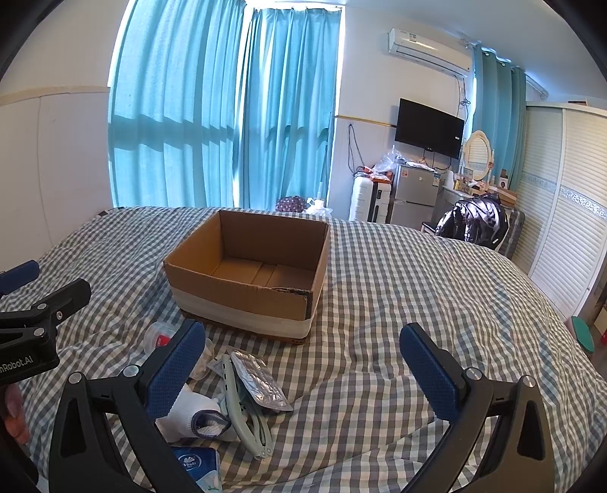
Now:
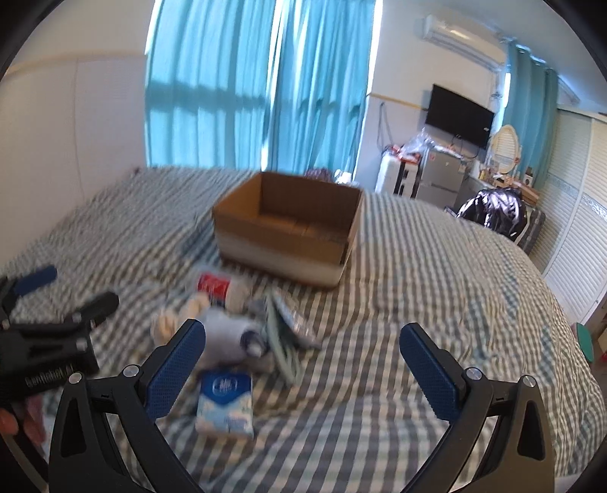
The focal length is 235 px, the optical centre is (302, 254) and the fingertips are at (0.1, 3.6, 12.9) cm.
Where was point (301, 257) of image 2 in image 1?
[262, 311]
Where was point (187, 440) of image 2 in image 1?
out of view
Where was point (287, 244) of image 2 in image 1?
[245, 299]
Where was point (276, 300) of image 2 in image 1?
[236, 365]
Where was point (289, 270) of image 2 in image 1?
[251, 326]
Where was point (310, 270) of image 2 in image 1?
[274, 325]
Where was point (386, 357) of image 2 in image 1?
[366, 415]
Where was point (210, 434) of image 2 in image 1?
out of view
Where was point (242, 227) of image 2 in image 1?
[196, 282]
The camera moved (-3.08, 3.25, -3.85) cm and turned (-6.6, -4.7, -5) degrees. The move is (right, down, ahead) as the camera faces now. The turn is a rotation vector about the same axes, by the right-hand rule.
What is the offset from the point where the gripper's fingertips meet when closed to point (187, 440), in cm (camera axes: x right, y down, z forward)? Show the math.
Same point in image 1: out of view, so can't triangulate
Estimated depth ≈ 15.1 cm
Right of the camera ≈ -11.1 cm
Down from the camera ≈ 17.9 cm
From the fingertips = (right, down, depth) - fingertips = (-11.1, 17.9, 15.1) - (0.1, 3.6, 12.9) = (-11.2, 14.3, 2.2) cm
Would closing now pinch that exact spot? no
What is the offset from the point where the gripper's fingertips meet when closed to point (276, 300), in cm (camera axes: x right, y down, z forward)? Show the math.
Same point in image 1: (236, 365)
Lens distortion: too large to triangulate
Estimated depth ≈ 29.0 cm
Right of the camera = (x - centre x) * depth / focal length = (276 - 302) * 29.0 / 235 = -3.2 cm
Down from the camera = (y - centre y) * depth / focal length = (300 - 254) * 29.0 / 235 = 5.7 cm
From the fingertips = (right, down, depth) - fingertips = (-3.2, 5.7, 29.0) - (0.1, 3.6, 12.9) = (-3.3, 2.1, 16.1) cm
Would closing now pinch that exact spot? no
